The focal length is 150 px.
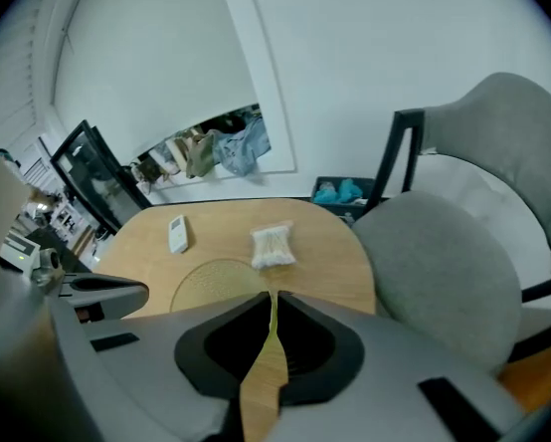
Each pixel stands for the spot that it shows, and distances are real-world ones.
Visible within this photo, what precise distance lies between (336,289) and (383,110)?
25.76 inches

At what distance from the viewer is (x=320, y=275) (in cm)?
23.0

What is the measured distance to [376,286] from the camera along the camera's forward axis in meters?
0.203

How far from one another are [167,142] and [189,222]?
0.765m

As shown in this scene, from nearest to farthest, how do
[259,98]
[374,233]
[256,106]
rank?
[374,233]
[259,98]
[256,106]

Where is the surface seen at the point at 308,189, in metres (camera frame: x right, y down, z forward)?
(0.189, -0.177, 0.833)

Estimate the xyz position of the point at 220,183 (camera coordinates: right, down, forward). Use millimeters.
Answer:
(-373, -251, 968)

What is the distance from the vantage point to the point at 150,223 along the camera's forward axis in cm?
48.2

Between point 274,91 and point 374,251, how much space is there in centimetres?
64.4

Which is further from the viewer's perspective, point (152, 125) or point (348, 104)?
point (152, 125)

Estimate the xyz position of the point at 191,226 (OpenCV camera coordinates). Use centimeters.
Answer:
(-23.9, 1.7, 39.8)

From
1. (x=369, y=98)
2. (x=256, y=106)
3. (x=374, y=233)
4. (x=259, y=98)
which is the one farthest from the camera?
(x=256, y=106)

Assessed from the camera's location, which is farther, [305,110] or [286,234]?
[305,110]

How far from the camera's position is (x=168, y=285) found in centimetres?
28.6

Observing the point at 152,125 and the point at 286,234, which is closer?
the point at 286,234

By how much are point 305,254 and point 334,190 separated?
0.468 m

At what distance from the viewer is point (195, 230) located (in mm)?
381

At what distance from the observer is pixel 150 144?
1.048 meters

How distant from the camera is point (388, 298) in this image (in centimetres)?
18.4

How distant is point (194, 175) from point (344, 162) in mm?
839

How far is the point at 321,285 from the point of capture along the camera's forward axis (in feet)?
0.720

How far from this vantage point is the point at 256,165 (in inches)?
30.47

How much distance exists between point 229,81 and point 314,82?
0.493 meters
